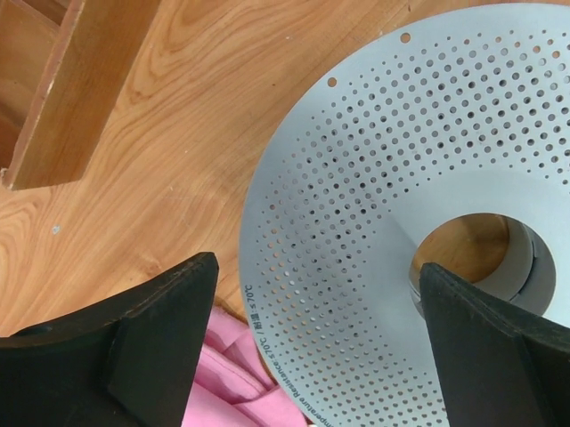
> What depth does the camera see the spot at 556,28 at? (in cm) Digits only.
11.9
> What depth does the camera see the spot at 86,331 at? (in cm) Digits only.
7.5
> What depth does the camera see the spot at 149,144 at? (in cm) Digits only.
24.3
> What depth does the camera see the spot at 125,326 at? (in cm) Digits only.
8.4
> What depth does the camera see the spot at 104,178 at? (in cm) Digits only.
25.6
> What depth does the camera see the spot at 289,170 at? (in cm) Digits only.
15.3
